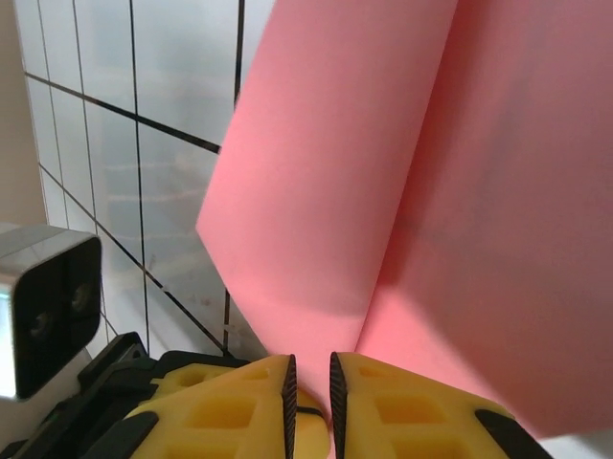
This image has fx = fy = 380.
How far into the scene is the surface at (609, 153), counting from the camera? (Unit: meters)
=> Around 0.07 m.
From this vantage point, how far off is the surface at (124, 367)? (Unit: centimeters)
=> 16 cm from the camera.
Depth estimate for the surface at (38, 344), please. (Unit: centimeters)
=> Depth: 12 cm.
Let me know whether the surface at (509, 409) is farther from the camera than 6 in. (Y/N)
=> N
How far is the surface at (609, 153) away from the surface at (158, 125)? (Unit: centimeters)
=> That's roughly 19 cm.
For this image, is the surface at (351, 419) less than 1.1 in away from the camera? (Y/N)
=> N
